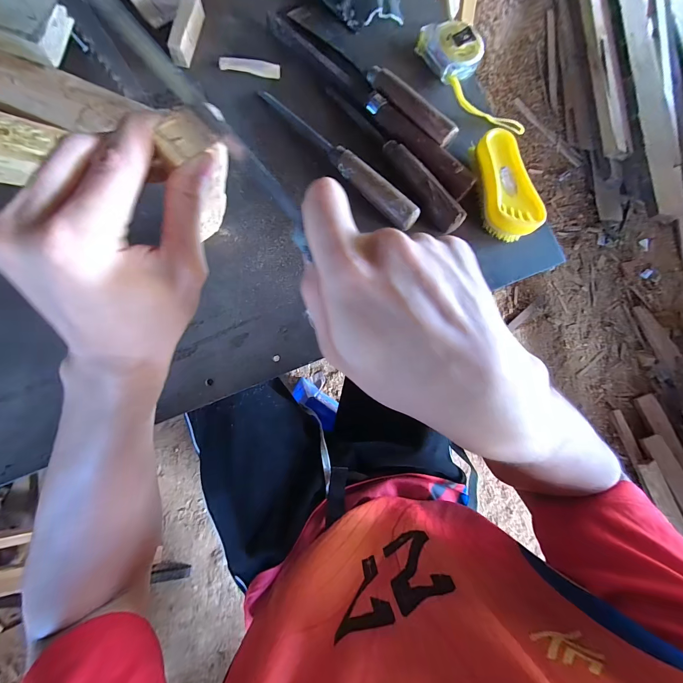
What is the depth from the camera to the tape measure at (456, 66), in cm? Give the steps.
Opposite edges: (430, 23), (521, 135)
Real span parallel to the image plane ≈ 18.4 cm
Span in the image = √((521 - 430)² + (135 - 23)²) = 144 px
Focal length ≈ 300 px
Depth = focal length × real span / span in the image = 300 × 18.4 / 144 = 38.3 cm
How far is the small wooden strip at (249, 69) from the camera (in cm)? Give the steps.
Opposite edges: (218, 61), (280, 72)
Real span parallel to the image plane ≈ 7.6 cm
Span in the image = √((280 - 218)² + (72 - 61)²) = 63 px
Depth = focal length × real span / span in the image = 300 × 7.6 / 63 = 36.2 cm
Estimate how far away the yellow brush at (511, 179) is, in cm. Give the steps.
Opposite edges: (487, 131), (531, 234)
Real span parallel to the image plane ≈ 13.1 cm
Span in the image = √((531 - 487)² + (234 - 131)²) = 112 px
Depth = focal length × real span / span in the image = 300 × 13.1 / 112 = 35.1 cm
